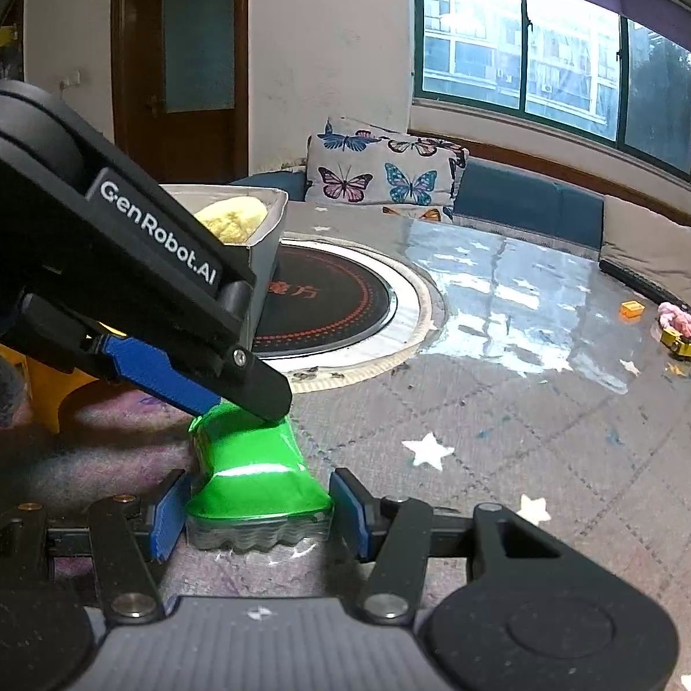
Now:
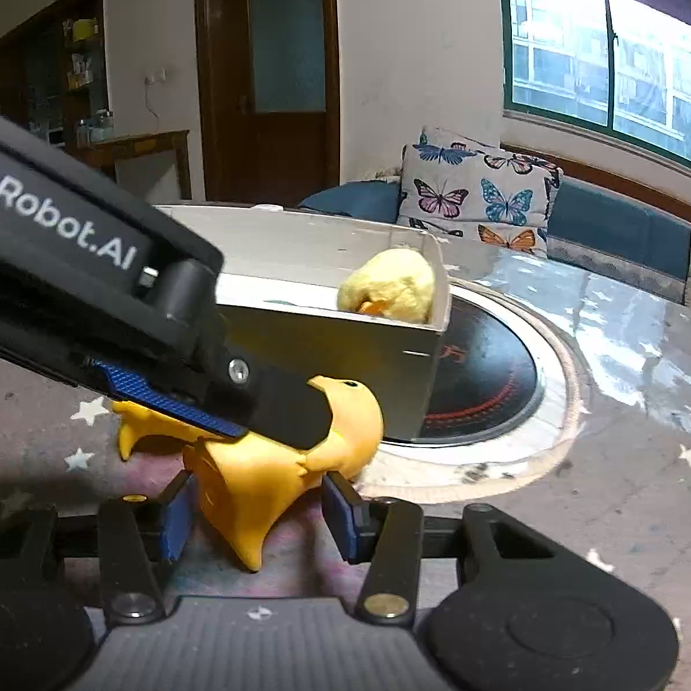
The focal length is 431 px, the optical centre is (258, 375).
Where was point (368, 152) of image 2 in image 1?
[274, 145]
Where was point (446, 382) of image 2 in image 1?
[290, 312]
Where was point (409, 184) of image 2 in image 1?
[314, 172]
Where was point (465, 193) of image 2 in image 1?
[369, 177]
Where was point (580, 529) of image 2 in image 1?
[417, 417]
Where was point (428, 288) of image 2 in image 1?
[255, 222]
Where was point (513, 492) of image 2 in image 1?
[341, 388]
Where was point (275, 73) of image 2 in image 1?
[187, 72]
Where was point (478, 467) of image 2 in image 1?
[307, 370]
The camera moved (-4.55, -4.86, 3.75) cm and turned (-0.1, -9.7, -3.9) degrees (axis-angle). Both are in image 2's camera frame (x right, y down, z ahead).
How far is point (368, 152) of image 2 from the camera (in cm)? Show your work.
In image 1: (274, 145)
Lens distortion: too large to triangulate
Depth ≈ 183.4 cm
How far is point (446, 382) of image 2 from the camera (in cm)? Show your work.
In image 1: (290, 312)
Lens distortion: too large to triangulate
Depth ≈ 27.0 cm
